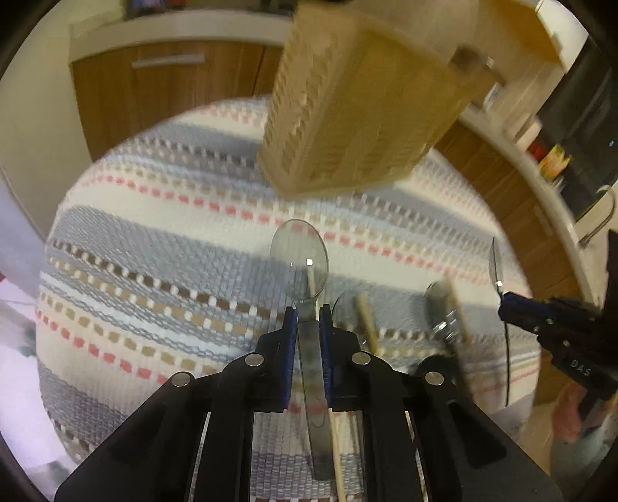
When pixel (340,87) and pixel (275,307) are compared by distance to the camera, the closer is pixel (340,87).
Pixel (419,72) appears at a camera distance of 10.3 cm.
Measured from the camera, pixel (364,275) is 17.7 cm away.
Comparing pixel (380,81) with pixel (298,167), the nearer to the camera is pixel (380,81).
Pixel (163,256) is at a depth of 13.5 cm.
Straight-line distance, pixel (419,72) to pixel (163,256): 20.3 cm.
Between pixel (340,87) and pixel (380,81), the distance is 2.6 cm.
